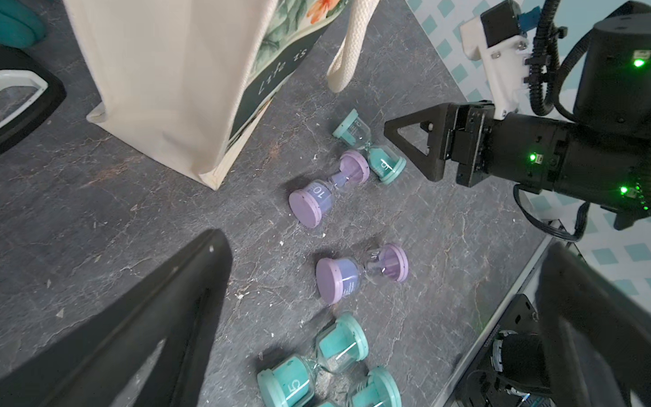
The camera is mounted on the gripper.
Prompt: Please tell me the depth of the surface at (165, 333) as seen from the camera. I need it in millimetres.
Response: 73mm.

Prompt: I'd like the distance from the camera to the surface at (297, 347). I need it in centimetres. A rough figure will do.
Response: Depth: 33cm.

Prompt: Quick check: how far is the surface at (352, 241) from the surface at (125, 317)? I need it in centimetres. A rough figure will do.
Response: Approximately 35cm.

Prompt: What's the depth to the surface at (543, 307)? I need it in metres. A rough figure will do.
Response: Roughly 0.09m from the viewpoint.

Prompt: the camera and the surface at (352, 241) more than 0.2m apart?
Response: yes

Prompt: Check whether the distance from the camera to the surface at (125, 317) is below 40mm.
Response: no

